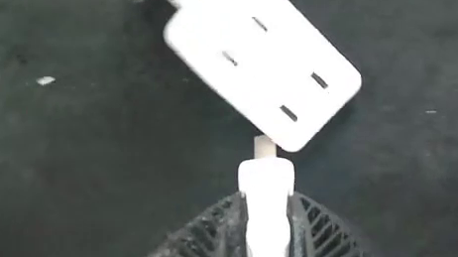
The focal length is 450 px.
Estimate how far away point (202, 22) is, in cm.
12.9
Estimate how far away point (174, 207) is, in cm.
15.2
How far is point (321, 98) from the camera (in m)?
0.135
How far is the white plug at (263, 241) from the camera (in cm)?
12.6
